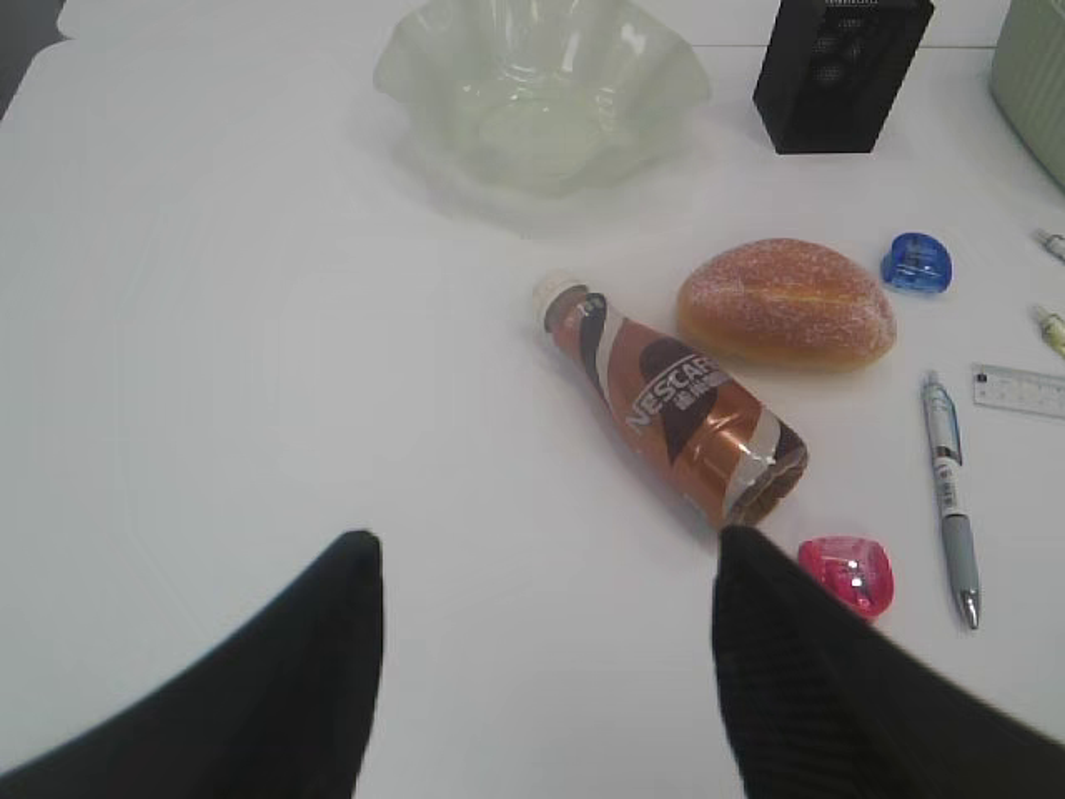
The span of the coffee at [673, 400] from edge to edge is five centimetres.
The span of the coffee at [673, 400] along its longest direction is sixteen centimetres.
